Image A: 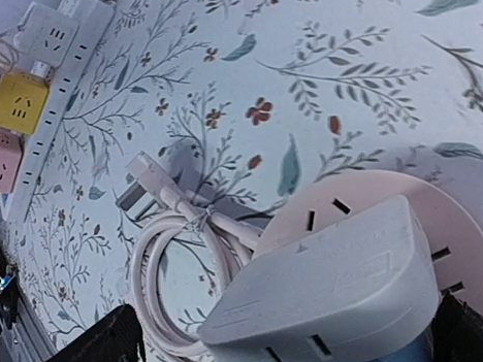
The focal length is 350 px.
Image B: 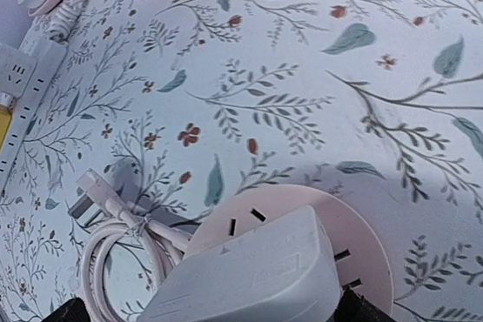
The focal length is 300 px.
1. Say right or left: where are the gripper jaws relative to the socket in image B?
right
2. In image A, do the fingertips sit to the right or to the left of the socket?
right
